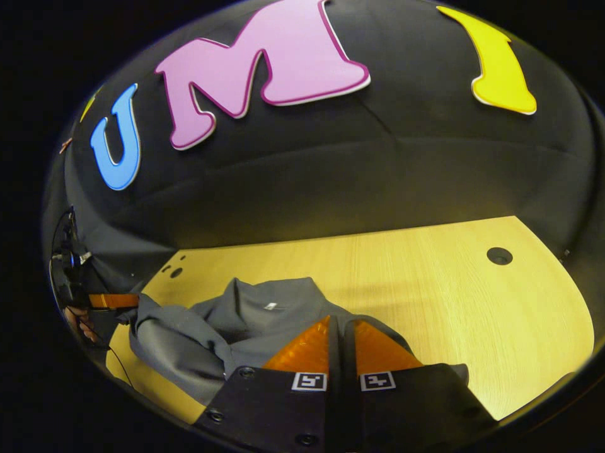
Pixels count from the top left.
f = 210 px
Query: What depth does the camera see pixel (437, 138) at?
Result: 8.9 in.
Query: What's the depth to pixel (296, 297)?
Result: 12.6 in.
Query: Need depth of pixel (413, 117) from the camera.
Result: 8.5 in.
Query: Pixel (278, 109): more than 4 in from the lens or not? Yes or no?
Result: Yes.
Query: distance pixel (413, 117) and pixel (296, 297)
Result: 14.5 in.
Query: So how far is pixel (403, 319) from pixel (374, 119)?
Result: 12.6 in.
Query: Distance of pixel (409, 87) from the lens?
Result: 7.2 in.
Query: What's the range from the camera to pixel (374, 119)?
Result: 9.3 in.
